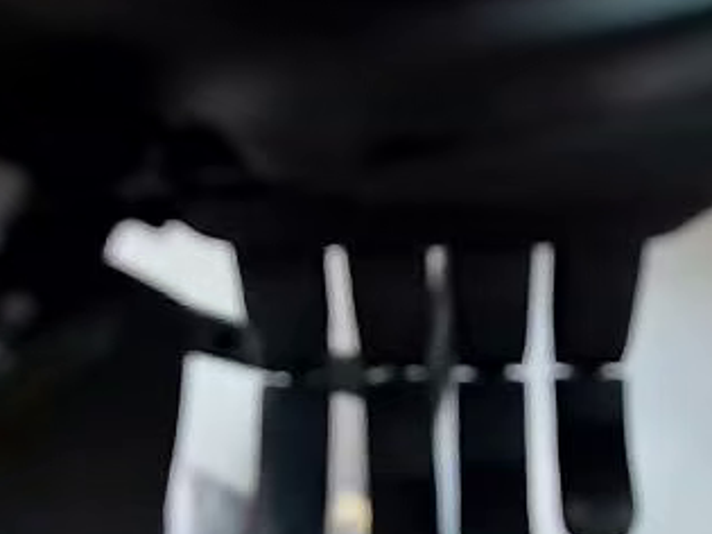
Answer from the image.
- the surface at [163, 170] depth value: 0.073 m
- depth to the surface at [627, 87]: 0.049 m
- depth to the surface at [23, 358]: 0.069 m
